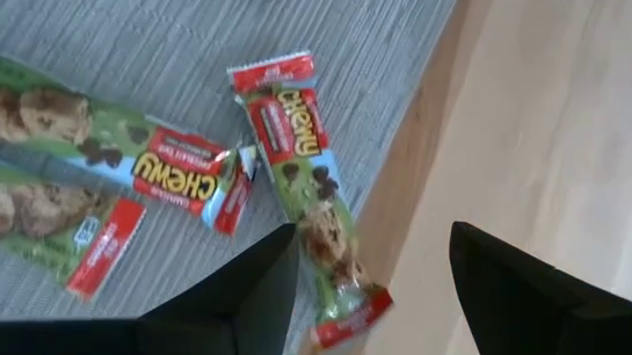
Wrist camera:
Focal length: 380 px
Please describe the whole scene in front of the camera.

Three wrapped snack bars in green and red packaging lie on a grey, streaky surface, with one of them reaching over its edge. A pale wood-toned surface fills the right side. Two black gripper fingers come in from the bottom of the view.

Please estimate how far point column 33, row 312 lies from the Chewy granola bar at column 310, row 185. [cm] No need to be exact. Leave out the unit.

13

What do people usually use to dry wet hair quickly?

A hair dryer

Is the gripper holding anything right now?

No, its two black fingers are open and not gripping anything.

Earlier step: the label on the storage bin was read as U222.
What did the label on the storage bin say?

The storage bin's label said U222.

